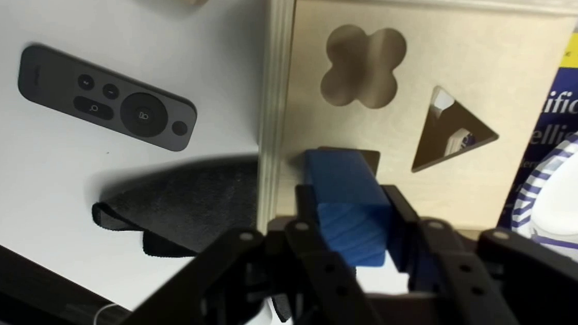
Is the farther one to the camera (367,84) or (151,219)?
(151,219)

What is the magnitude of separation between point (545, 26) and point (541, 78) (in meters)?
0.03

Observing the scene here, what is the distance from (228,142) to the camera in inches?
13.18

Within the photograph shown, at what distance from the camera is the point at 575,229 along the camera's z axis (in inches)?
13.36

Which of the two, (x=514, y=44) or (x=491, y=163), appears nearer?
(x=514, y=44)

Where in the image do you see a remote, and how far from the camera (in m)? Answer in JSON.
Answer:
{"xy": [53, 78], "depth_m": 0.296}

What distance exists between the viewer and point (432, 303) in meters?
0.09

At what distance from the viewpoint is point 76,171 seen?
1.104 ft

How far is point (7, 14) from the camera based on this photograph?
279 mm

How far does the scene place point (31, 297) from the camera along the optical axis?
1.37 meters

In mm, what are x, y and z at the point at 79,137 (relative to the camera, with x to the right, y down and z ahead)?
(-183, -22, 323)

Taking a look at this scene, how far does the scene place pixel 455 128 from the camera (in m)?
0.21

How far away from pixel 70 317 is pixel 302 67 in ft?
5.38

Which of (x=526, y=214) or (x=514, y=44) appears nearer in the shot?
(x=514, y=44)

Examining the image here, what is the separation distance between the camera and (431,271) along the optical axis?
10.4cm

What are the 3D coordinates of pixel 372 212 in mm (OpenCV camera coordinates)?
(33, 20, 152)

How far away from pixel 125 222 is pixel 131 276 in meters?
0.08

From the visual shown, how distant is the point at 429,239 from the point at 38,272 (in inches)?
62.21
